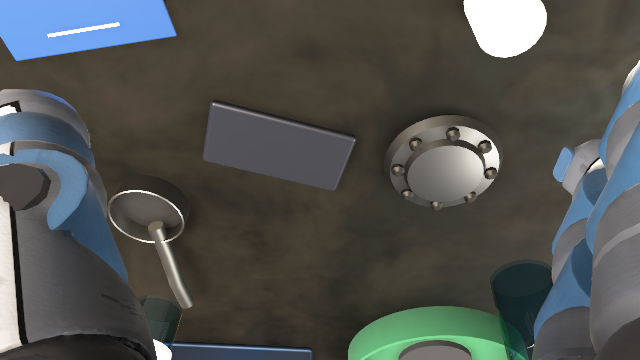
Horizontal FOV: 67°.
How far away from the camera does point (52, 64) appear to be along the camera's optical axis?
39.8 cm

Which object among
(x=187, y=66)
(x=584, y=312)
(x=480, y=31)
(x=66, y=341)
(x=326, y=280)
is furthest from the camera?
(x=326, y=280)

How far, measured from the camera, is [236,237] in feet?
1.737

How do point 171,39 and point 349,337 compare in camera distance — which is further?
point 349,337

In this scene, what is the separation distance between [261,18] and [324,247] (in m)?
0.264

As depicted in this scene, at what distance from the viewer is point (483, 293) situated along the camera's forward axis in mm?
575

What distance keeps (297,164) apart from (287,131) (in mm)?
38

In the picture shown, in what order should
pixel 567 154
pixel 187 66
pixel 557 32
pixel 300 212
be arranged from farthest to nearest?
pixel 300 212 → pixel 187 66 → pixel 557 32 → pixel 567 154

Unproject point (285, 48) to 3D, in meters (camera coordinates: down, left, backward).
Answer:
(-0.103, 0.027, -0.379)

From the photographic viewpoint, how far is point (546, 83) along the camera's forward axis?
0.388 meters

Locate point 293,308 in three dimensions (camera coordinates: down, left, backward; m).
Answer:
(0.163, 0.034, -0.614)

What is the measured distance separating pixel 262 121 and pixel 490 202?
9.35 inches

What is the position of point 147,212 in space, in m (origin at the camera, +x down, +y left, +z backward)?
(0.034, 0.180, -0.505)

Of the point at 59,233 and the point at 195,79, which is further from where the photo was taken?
the point at 195,79

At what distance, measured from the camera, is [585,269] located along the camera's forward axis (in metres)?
0.088

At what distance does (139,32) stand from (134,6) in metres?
0.020

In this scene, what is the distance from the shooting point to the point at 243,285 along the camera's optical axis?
58.7 cm

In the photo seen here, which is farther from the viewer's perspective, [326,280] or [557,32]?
[326,280]

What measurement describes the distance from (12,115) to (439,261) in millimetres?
495

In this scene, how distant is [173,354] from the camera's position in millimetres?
690

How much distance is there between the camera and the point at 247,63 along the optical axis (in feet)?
1.276

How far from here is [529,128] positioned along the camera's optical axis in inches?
16.44
